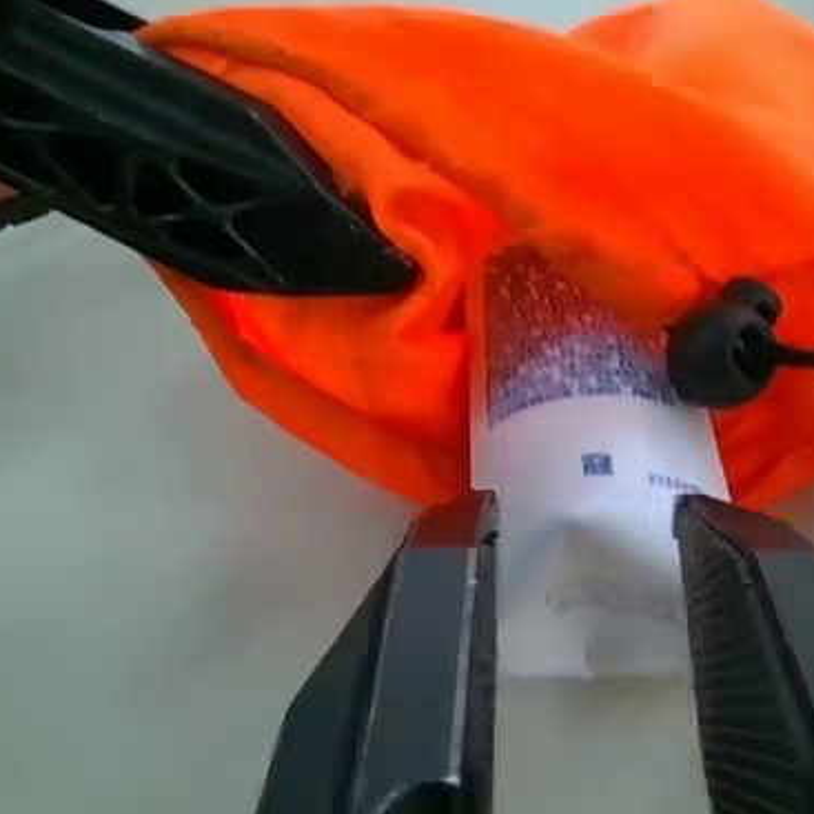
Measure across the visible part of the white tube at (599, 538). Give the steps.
Actual size ≈ 5.6 cm
Opposite edges: (599, 304), (599, 675)
Apparent size = 675 − 304 = 371 px
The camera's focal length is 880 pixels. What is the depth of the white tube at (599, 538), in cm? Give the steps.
Distance from the camera = focal length × actual size / apparent size = 880 × 5.6 / 371 = 13.3 cm
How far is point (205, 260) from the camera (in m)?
0.129
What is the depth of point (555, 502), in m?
0.119
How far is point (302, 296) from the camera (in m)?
0.135
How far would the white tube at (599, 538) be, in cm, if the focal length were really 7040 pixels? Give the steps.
Distance from the camera = focal length × actual size / apparent size = 7040 × 5.6 / 371 = 106.3 cm
